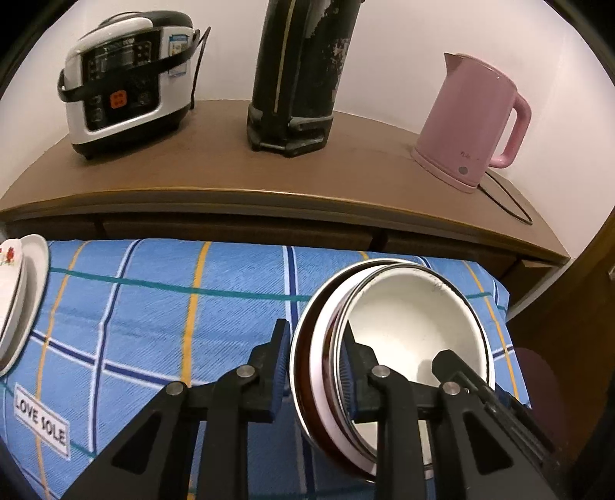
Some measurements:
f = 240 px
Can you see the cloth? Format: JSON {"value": true}
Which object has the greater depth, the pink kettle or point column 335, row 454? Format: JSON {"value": "pink kettle"}
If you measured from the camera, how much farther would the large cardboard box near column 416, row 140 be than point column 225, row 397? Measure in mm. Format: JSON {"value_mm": null}
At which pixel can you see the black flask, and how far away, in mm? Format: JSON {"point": [300, 69], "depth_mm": 180}
